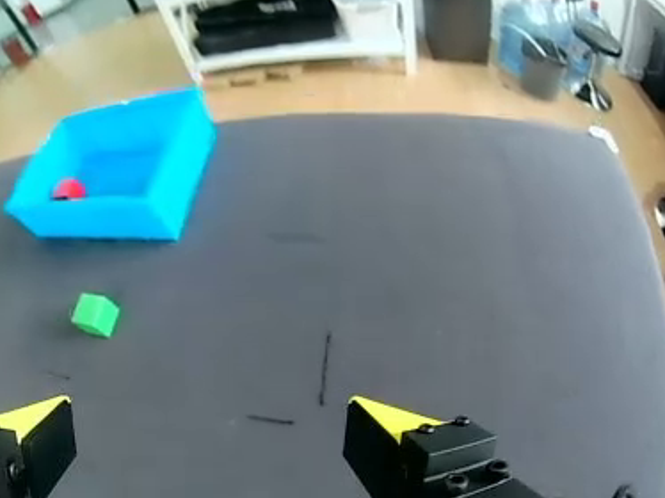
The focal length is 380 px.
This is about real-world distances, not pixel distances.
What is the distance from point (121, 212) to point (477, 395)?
1.138 ft

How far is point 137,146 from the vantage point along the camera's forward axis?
1.447 ft

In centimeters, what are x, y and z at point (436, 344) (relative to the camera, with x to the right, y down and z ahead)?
(8.5, 7.2, 28.5)

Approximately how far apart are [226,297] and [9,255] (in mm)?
339

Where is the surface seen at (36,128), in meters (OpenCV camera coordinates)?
(-1.939, -0.893, 1.894)

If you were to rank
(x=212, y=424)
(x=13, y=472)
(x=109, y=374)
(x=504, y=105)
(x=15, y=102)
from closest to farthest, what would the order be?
(x=13, y=472) → (x=212, y=424) → (x=109, y=374) → (x=504, y=105) → (x=15, y=102)

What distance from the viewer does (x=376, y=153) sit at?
39.7 centimetres

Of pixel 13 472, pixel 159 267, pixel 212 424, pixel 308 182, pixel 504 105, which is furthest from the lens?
pixel 504 105

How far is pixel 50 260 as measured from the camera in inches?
14.01

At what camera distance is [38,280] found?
342 mm

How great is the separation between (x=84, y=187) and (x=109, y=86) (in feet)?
7.123

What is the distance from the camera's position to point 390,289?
12.30 inches

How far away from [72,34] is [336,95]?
3397 mm

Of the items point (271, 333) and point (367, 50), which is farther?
point (367, 50)

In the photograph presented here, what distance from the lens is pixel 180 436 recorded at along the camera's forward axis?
0.252 metres

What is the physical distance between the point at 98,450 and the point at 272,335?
0.185 meters

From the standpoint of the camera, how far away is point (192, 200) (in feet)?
1.252

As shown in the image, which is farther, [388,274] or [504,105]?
[504,105]

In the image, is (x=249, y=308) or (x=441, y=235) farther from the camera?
(x=441, y=235)

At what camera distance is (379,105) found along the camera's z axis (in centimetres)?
156.5

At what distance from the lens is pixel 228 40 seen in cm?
162.7

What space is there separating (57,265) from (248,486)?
1.079 ft

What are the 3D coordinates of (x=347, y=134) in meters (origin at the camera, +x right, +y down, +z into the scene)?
(0.022, -0.129, 0.418)
